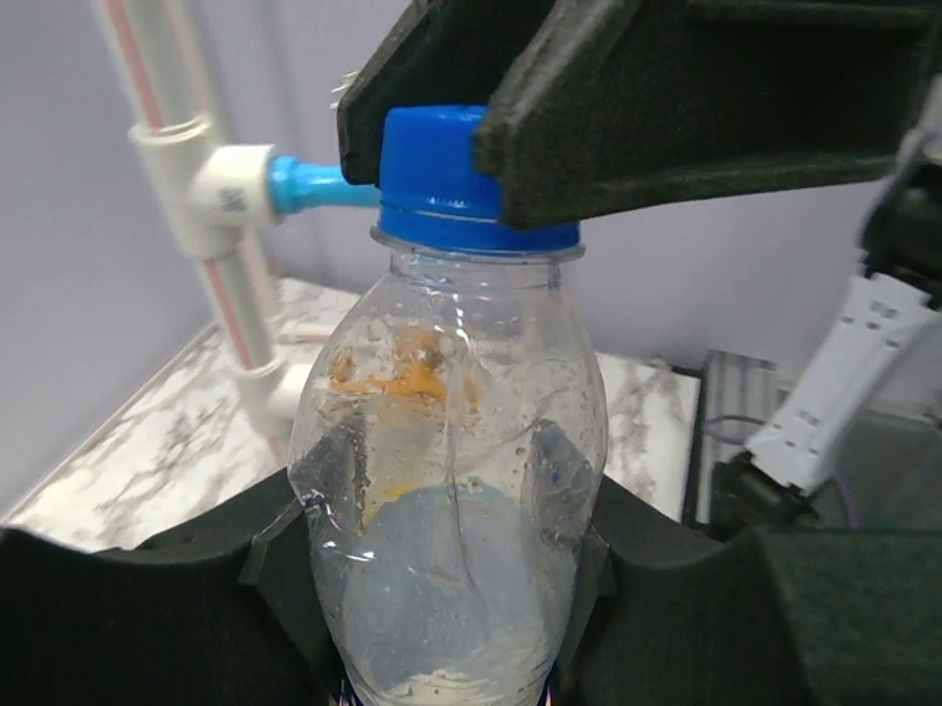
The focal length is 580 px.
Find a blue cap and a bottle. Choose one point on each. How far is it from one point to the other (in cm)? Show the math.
Blue cap: at (439, 205), depth ≈ 7.4 cm
Bottle: at (449, 440), depth ≈ 8.0 cm
Difference across the image ≈ 3.1 cm
Depth difference = 8.0 - 7.4 = 0.6 cm
Straight-line distance = √(difference across the image² + depth difference²) = √(3.1² + 0.6²) = 3.2 cm
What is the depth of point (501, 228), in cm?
7.5
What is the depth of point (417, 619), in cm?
8.3
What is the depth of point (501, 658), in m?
0.082
